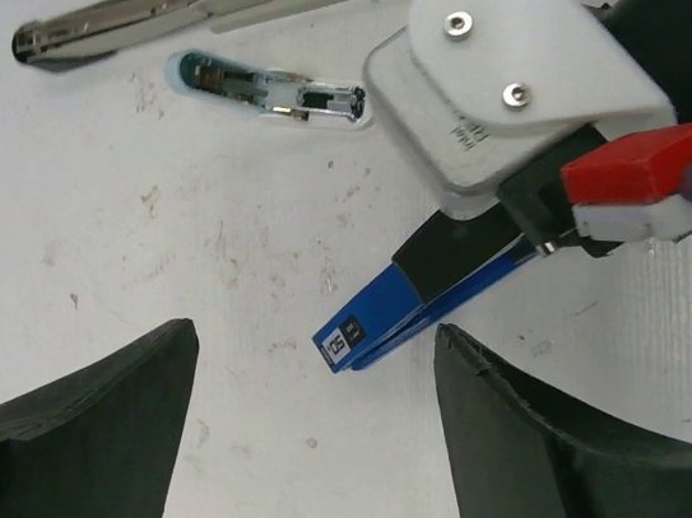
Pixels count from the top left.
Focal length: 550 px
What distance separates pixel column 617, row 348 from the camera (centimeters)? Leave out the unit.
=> 27.7
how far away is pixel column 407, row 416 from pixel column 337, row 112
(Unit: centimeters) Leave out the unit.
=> 17.7
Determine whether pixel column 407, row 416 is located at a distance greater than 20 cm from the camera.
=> yes
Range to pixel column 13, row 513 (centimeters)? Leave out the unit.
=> 6.5
